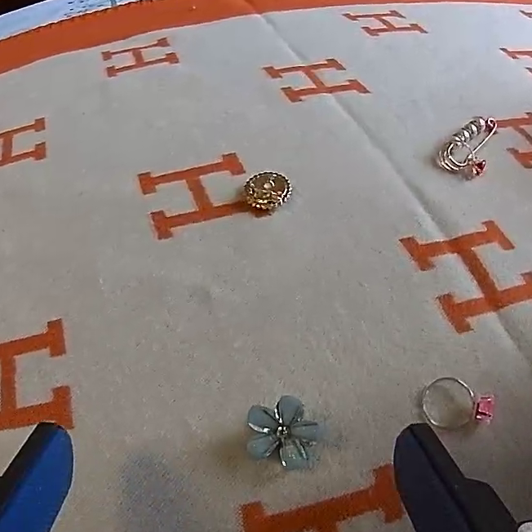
Give the pixel coordinates of an orange-and-cream H-patterned blanket. It may not be in the frame, in which case answer "unknown".
197,302
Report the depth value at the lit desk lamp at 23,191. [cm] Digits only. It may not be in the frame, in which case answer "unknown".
unknown
Where in the image do you see a pink stone, and how far from the camera (in cm)? It may not be in the frame, in which case answer "unknown".
456,404, 14.2 cm
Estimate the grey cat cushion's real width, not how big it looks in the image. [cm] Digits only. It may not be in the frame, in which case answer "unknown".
unknown
Ignore everything else; how wide is the blue flower brooch in cm? Digits only. It may not be in the frame, in which case answer "unknown".
2.0
